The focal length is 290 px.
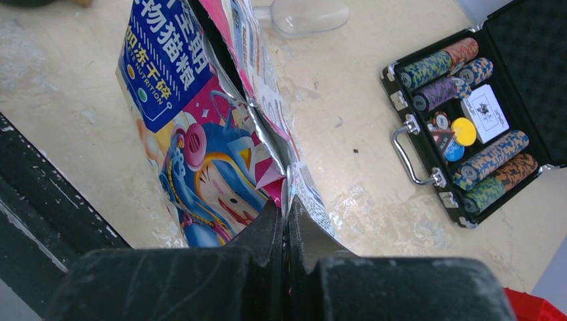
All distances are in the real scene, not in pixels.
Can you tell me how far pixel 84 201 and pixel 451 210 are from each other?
53.6 cm

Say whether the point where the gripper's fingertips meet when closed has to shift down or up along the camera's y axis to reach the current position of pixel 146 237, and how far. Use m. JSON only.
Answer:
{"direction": "down", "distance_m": 0.067}

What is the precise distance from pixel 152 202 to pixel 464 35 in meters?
0.580

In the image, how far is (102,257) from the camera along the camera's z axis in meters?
0.033

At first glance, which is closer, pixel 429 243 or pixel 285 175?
pixel 285 175

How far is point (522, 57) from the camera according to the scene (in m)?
0.500

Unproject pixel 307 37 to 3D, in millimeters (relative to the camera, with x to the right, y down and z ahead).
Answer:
(30, -203, 463)

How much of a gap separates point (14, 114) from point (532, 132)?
0.795 m

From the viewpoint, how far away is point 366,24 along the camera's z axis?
0.497 m

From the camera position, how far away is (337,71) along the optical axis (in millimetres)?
471

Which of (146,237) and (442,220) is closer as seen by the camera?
(146,237)

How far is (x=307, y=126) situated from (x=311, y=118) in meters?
0.014

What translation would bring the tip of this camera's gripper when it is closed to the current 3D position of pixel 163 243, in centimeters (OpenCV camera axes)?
(-16.0, 7.5, 22.5)

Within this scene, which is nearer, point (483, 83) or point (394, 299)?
point (394, 299)

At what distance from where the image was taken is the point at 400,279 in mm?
32

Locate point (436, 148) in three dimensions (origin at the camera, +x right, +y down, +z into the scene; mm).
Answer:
(234, -26, 456)

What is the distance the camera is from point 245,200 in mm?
164

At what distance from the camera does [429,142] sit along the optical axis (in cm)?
45.8

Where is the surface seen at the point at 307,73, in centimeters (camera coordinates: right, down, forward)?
(2.9, -14.3, 45.6)

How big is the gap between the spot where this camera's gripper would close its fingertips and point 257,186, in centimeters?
2.1

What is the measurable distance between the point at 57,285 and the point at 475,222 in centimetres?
59.2

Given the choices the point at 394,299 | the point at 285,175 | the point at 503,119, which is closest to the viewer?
the point at 394,299

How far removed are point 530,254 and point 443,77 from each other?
377mm

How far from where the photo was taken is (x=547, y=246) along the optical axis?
558 millimetres

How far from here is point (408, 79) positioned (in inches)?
18.18

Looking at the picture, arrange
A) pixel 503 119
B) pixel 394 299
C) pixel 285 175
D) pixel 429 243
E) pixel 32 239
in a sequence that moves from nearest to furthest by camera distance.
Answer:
pixel 394 299, pixel 285 175, pixel 32 239, pixel 429 243, pixel 503 119

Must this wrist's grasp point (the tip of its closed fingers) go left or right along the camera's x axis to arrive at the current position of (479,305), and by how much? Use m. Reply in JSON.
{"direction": "right", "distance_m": 0.022}
